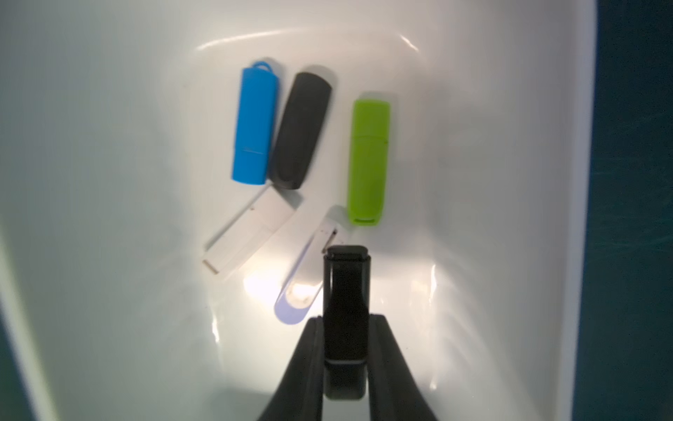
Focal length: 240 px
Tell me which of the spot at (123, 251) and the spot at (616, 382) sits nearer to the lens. spot at (123, 251)
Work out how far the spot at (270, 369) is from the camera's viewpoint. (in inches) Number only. 5.8
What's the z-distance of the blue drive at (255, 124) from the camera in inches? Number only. 4.5
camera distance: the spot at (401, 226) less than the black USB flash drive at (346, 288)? No.
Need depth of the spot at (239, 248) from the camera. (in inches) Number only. 5.2
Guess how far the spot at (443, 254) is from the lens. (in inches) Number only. 5.3
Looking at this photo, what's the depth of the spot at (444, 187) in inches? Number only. 5.1
